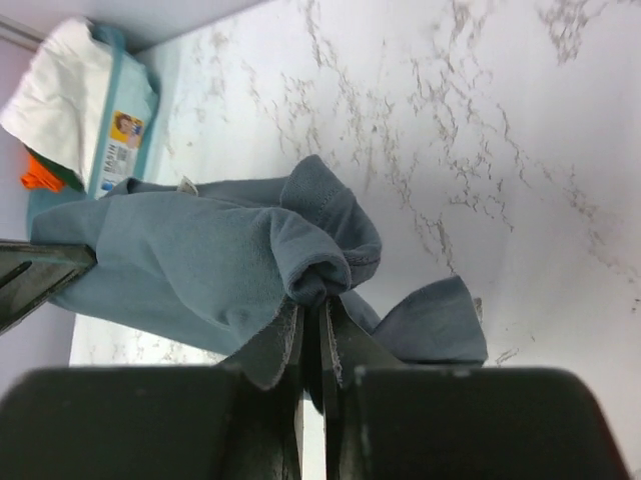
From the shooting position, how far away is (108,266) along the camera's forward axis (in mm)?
246

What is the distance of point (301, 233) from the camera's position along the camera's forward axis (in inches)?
5.54

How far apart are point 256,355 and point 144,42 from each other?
0.704 meters

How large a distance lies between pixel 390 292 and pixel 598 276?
149mm

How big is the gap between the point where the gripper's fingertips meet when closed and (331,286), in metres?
0.019

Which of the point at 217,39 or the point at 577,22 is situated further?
the point at 217,39

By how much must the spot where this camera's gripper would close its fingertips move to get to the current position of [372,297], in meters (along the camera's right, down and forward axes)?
(0.049, 0.029, 0.198)

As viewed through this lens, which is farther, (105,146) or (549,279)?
(105,146)

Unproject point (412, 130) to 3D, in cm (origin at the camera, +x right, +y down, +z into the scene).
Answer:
(8.1, -9.6, 33.9)

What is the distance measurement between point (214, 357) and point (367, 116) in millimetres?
324

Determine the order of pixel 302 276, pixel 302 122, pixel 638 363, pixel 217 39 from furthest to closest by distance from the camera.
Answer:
1. pixel 217 39
2. pixel 302 122
3. pixel 638 363
4. pixel 302 276

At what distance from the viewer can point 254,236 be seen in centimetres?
15.7

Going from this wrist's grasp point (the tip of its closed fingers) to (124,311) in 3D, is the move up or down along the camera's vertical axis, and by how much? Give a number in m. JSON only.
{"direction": "down", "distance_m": 0.022}

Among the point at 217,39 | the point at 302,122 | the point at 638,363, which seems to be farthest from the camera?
the point at 217,39

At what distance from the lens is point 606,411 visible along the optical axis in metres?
0.240

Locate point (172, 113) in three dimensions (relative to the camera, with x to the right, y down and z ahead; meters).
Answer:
(-0.217, -0.190, 0.579)

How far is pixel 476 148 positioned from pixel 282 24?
285 mm

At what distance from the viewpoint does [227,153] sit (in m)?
0.490

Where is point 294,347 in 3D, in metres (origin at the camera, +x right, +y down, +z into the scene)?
(-0.005, 0.024, 0.089)

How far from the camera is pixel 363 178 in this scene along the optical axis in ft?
1.196

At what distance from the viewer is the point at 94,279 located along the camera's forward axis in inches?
9.91

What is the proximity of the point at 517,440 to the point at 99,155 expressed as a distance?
60.8 centimetres

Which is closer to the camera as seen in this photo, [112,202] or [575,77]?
[112,202]

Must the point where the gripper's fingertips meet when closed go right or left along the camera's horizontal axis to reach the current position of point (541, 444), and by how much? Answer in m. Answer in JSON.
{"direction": "right", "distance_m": 0.019}

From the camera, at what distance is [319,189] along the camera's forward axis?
6.90 inches

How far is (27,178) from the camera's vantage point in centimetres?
66.4

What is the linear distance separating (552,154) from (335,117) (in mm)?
200
